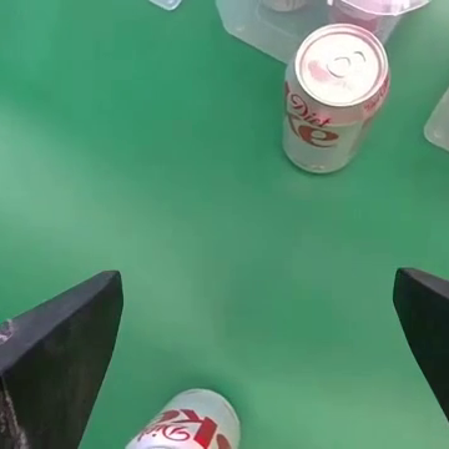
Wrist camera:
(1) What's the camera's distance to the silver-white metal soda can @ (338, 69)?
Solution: Roughly 0.240 m
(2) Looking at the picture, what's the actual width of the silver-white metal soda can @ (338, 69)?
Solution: Roughly 0.058 m
